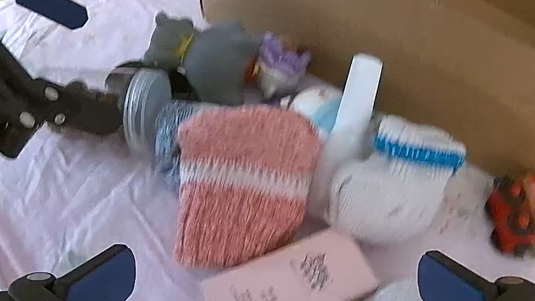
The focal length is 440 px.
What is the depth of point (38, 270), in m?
0.229
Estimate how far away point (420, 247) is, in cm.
24.4
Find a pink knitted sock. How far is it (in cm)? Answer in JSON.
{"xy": [249, 162], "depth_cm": 20.5}
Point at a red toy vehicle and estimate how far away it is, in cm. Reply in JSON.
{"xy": [528, 210], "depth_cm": 22.8}
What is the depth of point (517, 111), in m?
0.222
